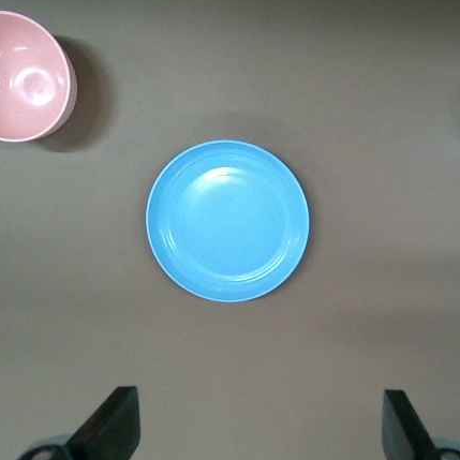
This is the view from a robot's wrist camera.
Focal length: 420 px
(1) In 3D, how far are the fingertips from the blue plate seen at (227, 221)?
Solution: 37.8 cm
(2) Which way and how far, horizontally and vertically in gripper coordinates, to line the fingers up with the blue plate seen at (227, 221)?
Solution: left: 6.7 cm and up: 5.1 cm
